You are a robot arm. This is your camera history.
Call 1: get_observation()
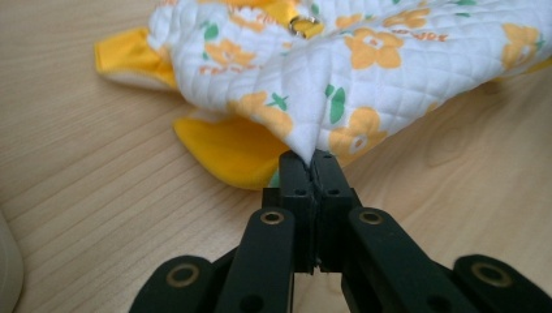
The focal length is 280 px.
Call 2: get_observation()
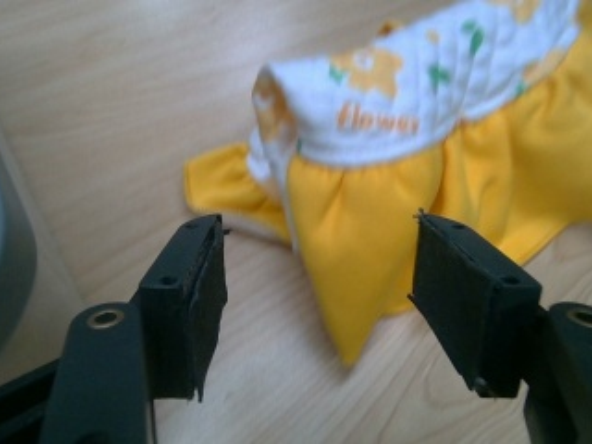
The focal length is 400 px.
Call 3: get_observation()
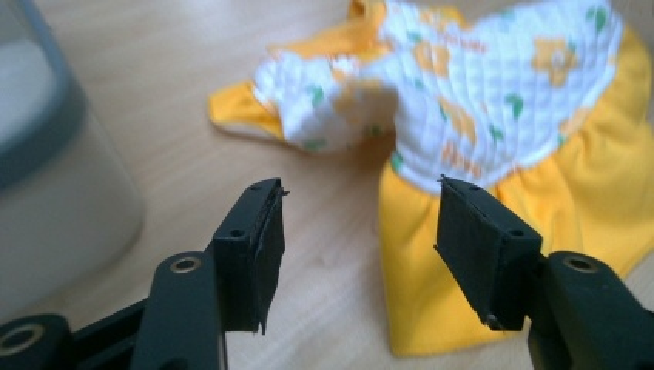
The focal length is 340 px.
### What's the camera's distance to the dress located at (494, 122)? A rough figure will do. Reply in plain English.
Relative to the camera, the dress located at (494, 122) sits at a depth of 19 centimetres.

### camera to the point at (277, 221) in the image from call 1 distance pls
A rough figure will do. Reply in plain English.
The point at (277, 221) in the image from call 1 has a depth from the camera of 7 centimetres.

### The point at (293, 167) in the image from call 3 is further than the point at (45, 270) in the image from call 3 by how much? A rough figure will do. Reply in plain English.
The front-to-back separation from the point at (45, 270) in the image from call 3 back to the point at (293, 167) in the image from call 3 is 7 centimetres.

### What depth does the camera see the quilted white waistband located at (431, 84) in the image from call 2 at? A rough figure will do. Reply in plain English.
The quilted white waistband located at (431, 84) in the image from call 2 sits 16 centimetres from the camera.

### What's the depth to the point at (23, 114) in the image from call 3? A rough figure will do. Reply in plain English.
The depth at the point at (23, 114) in the image from call 3 is 24 centimetres.

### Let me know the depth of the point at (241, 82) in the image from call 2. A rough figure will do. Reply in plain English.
The picture puts the point at (241, 82) in the image from call 2 at a depth of 25 centimetres.

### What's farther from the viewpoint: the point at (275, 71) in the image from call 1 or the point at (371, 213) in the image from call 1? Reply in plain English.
Comparing how far the point at (275, 71) in the image from call 1 and the point at (371, 213) in the image from call 1 are from the camera, the farther is the point at (275, 71) in the image from call 1.

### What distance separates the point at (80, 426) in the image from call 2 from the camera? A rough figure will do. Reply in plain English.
The point at (80, 426) in the image from call 2 is at a depth of 5 centimetres.

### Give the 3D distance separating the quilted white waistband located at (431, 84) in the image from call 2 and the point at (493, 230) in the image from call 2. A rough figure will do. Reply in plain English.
The real-world distance between the quilted white waistband located at (431, 84) in the image from call 2 and the point at (493, 230) in the image from call 2 is approximately 7 centimetres.

